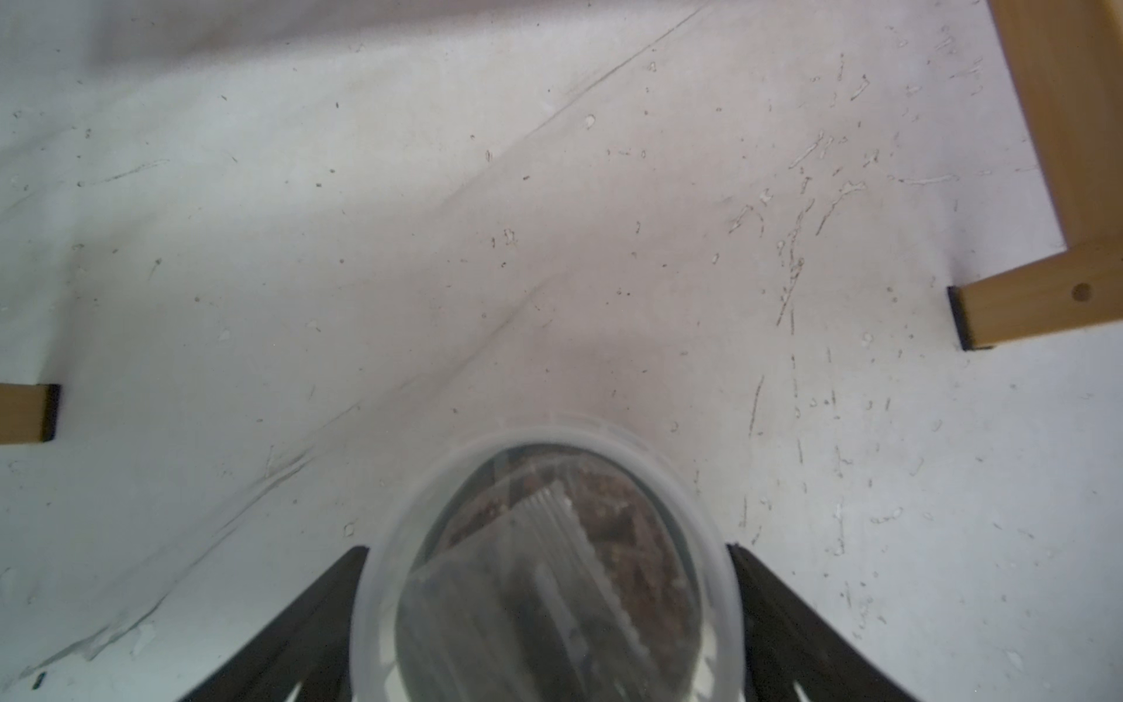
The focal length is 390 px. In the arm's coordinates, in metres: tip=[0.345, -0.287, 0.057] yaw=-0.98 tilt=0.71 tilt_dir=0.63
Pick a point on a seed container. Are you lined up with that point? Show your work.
Seed container: at (546, 578)
Spot straight below the gripper: (552, 569)
Gap right in the image ≈ 0.000 m
Gap up in the image ≈ 0.005 m, after correcting for the viewing angle (in raw pixels, the point is below the landing spot)
Image right, in the arm's axes = (cos(yaw), sin(yaw)) = (cos(-0.98), sin(-0.98)) = (0.557, -0.830)
Image up, in the arm's axes = (-sin(yaw), cos(yaw)) = (0.830, 0.557)
Move = gap right · image right + gap up · image up = 0.000 · (0.557, -0.830) + 0.005 · (0.830, 0.557) = (0.004, 0.003) m
Target = tip + move = (0.345, -0.287) + (0.004, 0.003) = (0.349, -0.284) m
Distance to move = √(0.004² + 0.003²) = 0.005 m
Lined up (within 0.02 m)? 0.005 < 0.02, so yes
